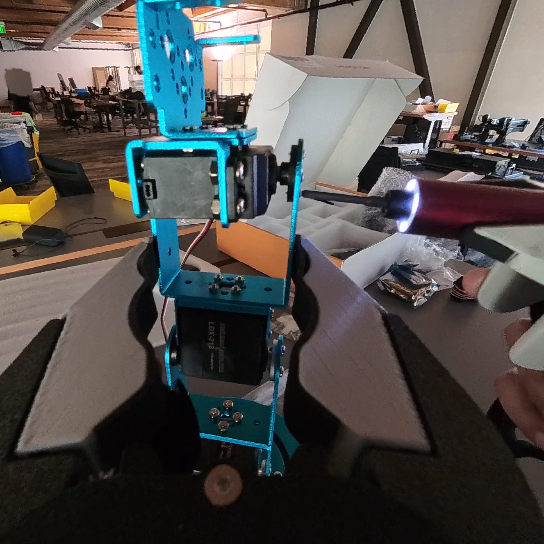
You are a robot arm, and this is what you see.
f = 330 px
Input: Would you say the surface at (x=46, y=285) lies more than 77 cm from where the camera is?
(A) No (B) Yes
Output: (A) No
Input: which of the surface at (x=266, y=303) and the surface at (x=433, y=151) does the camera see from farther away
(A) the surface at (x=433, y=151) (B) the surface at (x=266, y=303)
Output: (A) the surface at (x=433, y=151)
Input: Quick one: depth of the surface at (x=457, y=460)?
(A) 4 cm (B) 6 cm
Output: (B) 6 cm
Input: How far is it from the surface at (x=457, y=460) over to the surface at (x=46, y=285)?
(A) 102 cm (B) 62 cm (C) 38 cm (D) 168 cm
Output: (B) 62 cm
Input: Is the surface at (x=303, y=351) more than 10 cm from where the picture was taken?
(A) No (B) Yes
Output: (A) No
